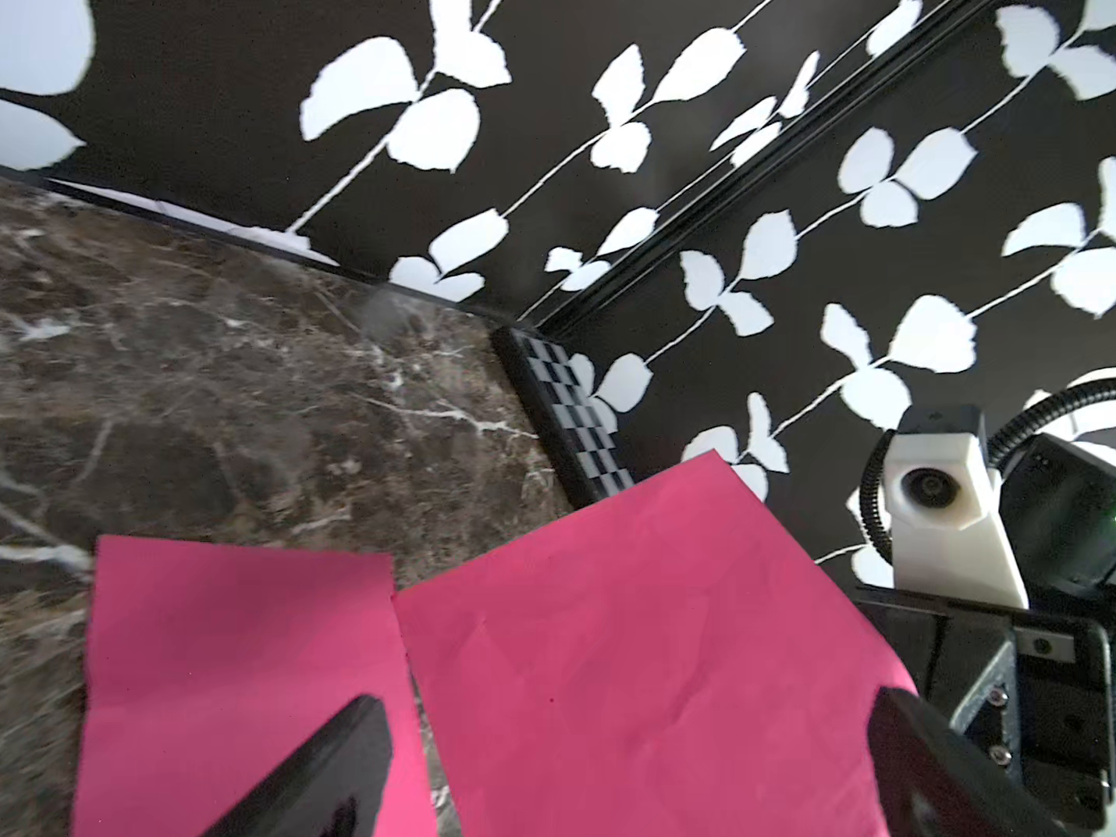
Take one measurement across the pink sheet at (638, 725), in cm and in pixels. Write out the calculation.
True size ~ 13.7 cm
Opposite edges: (449, 785), (889, 648)
Size in pixels = sqrt((889 - 449)**2 + (785 - 648)**2) = 461 px
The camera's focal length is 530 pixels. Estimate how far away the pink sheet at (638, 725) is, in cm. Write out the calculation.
Distance from the camera = focal length * true size / size in pixels = 530 * 13.7 / 461 = 15.8 cm
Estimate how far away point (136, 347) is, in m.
0.278
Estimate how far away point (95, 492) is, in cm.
23.0
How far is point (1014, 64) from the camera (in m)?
0.694
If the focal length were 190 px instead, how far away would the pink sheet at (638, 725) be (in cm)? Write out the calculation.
Distance from the camera = focal length * true size / size in pixels = 190 * 13.7 / 461 = 5.6 cm
